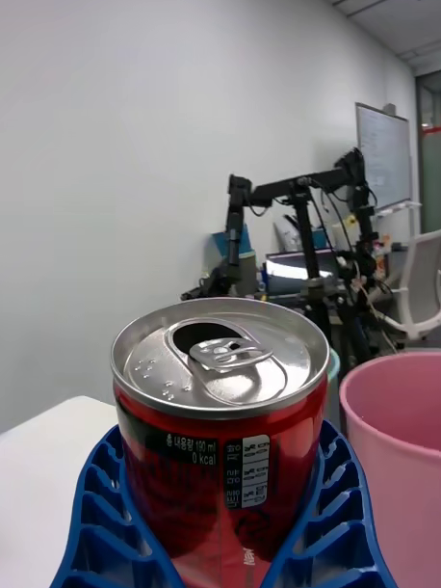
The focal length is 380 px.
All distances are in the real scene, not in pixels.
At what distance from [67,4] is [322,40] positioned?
100.60 inches

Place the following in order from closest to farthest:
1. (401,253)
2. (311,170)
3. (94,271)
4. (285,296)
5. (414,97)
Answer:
(94,271)
(285,296)
(401,253)
(311,170)
(414,97)

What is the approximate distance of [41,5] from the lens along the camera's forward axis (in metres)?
1.38

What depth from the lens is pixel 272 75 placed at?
2623 mm

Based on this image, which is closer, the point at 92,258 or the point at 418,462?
the point at 418,462

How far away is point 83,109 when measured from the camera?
1.51m

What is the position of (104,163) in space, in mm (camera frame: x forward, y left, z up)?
(1594, 491, 552)

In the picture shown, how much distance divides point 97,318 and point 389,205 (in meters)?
3.29

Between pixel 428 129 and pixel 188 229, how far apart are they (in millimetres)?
5941

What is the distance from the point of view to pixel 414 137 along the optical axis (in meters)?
5.95

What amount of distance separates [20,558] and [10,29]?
1565 millimetres

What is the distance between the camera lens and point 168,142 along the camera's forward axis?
6.161 feet

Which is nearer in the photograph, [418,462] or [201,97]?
[418,462]

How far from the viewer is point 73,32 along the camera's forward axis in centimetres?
147.5

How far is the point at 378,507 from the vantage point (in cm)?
29.3

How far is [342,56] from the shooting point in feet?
11.81

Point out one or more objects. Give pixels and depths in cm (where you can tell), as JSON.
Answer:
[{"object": "pink bin", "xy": [405, 459], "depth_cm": 25.7}, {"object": "can", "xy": [218, 449]}]

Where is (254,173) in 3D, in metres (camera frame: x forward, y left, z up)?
(2.456, -0.221, 0.779)
